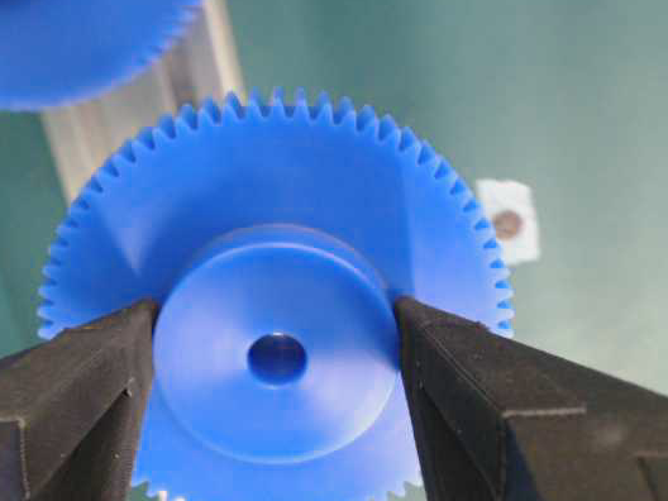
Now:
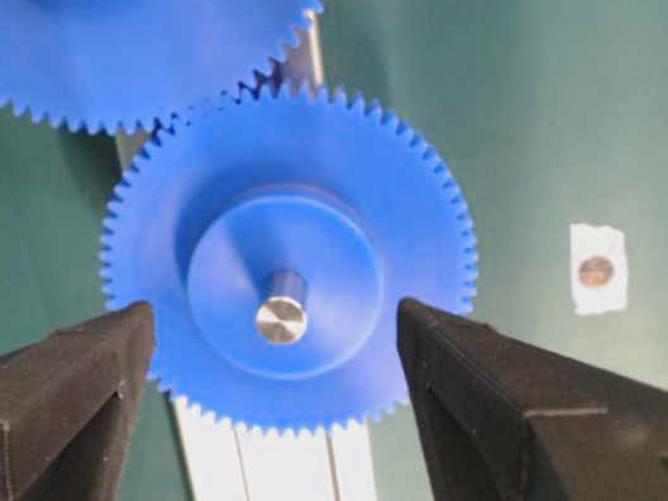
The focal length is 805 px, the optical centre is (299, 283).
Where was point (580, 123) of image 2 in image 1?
[479, 87]
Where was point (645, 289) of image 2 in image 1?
[556, 238]
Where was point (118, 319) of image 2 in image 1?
on the gripper
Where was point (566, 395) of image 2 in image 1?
on the gripper
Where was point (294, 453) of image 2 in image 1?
hidden
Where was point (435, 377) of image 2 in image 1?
on the gripper
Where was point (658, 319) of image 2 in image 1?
[570, 266]
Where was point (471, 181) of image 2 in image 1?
hidden
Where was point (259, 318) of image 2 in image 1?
moved
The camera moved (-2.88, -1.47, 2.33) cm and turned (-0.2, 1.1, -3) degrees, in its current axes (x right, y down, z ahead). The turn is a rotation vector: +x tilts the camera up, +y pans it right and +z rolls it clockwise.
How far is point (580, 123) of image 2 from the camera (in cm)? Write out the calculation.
In image 1: (479, 87)
Lens distortion: small
Without the rotation = (479, 87) rotated by (0.2, -1.1, 3) degrees = (473, 94)
Disparity in x = 473 − 580 = -107 px
Pixels from centre = 473 − 299 = 174 px
Depth = (focal length × move right − pixels from centre × move ahead) ÷ disparity = (805 × (-2.88) − 174 × 2.33) ÷ (-107) = (-2318.4 − 405.42) ÷ (-107) = -2723.82 ÷ (-107) = 25.5 cm
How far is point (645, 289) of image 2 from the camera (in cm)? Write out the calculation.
In image 1: (556, 238)
Lens distortion: small
Without the rotation = (556, 238) rotated by (0.2, -1.1, 3) degrees = (541, 248)
Disparity in x = 541 − 645 = -104 px
Pixels from centre = 541 − 299 = 242 px
Depth = (focal length × move right − pixels from centre × move ahead) ÷ disparity = (805 × (-2.88) − 242 × 2.33) ÷ (-104) = (-2318.4 − 563.86) ÷ (-104) = -2882.26 ÷ (-104) = 27.7 cm
